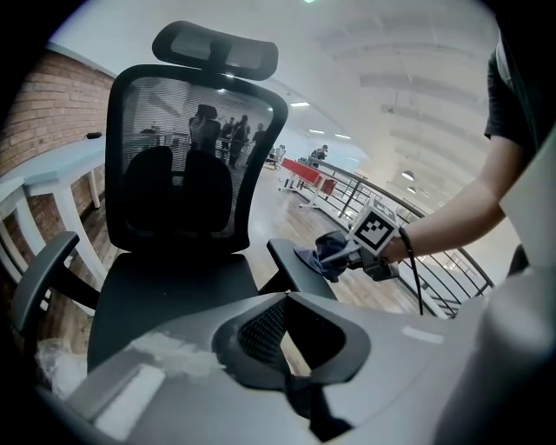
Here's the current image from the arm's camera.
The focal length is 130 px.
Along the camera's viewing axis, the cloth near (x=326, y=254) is 12 inches out.
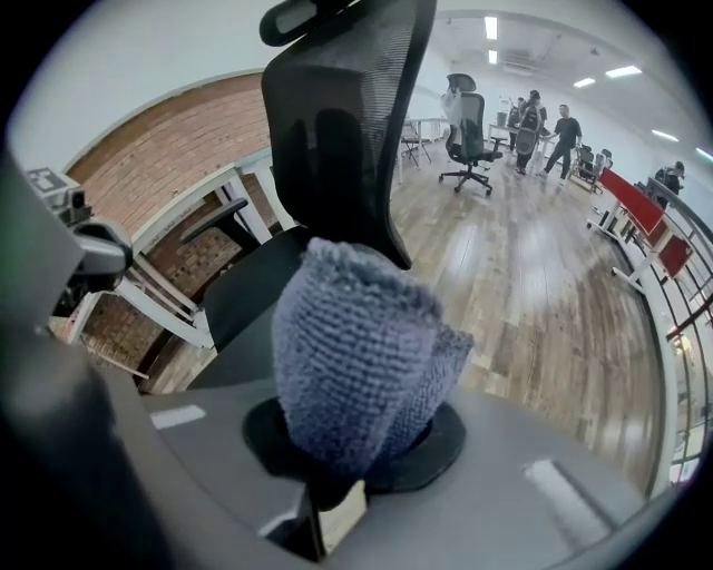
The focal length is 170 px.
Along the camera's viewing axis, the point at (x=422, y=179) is 75 inches out.
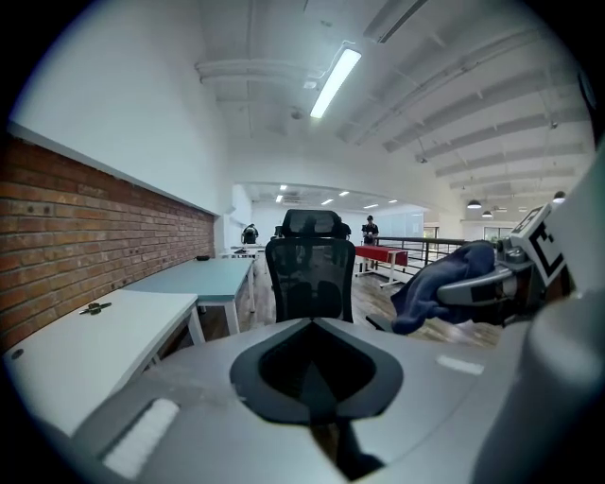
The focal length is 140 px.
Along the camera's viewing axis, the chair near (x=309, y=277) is 31 inches out.
